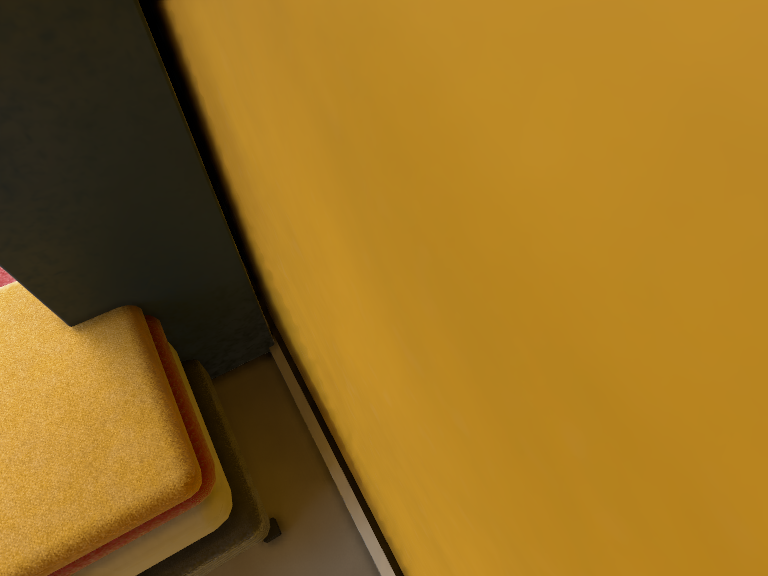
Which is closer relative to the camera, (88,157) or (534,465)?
(534,465)

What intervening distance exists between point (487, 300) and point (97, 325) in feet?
4.66

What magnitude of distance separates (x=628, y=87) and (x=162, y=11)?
1084mm

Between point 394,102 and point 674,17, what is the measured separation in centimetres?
15.8

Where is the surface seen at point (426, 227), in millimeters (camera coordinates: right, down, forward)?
(24, -34, 287)

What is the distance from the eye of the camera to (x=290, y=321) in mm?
1410

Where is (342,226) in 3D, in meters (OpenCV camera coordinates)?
(-0.037, -0.055, 0.453)

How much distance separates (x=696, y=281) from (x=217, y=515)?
1.51m

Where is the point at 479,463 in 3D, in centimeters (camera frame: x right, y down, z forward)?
(7.4, 13.6, 39.0)

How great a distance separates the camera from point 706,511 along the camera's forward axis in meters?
0.18

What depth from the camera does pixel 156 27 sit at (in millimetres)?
1217

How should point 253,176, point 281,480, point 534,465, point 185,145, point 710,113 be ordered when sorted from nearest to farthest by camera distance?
point 710,113
point 534,465
point 253,176
point 185,145
point 281,480

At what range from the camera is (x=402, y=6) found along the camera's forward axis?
0.21 m

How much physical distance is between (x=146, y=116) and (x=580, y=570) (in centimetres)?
108.2

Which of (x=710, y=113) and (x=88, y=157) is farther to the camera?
(x=88, y=157)

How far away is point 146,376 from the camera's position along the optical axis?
1.32m

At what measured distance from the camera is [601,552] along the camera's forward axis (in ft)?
0.87

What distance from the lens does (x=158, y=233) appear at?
129.0 cm

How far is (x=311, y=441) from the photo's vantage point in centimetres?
194.9

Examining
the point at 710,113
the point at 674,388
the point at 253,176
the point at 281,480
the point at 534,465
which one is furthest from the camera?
the point at 281,480

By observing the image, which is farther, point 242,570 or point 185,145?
point 242,570

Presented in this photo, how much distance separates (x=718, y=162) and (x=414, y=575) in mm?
1476

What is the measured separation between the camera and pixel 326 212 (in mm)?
484
